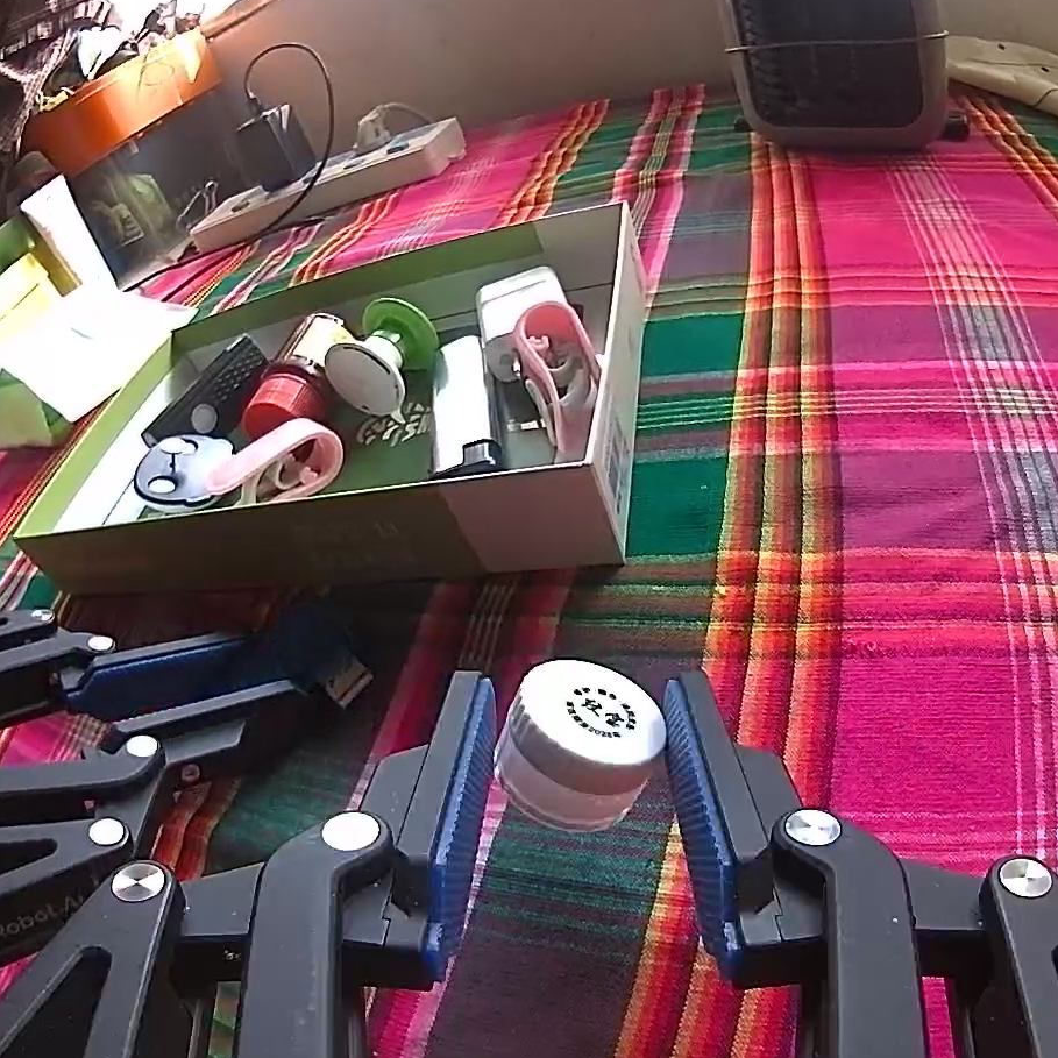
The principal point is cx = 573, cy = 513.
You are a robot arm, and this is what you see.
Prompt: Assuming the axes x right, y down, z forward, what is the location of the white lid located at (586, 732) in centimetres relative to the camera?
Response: 0.2, 3.5, 11.1

